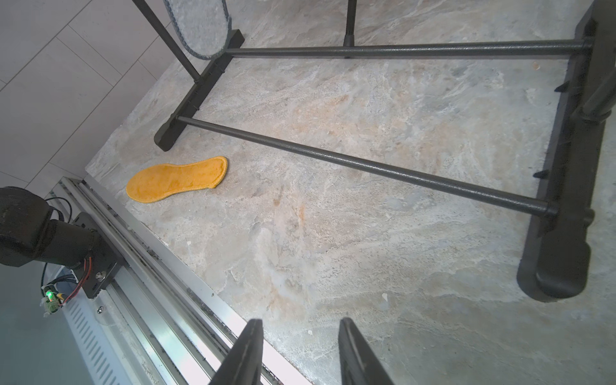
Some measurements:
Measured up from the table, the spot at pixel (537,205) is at 2.3 cm.
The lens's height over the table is 24.6 cm.
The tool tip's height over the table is 14.4 cm.
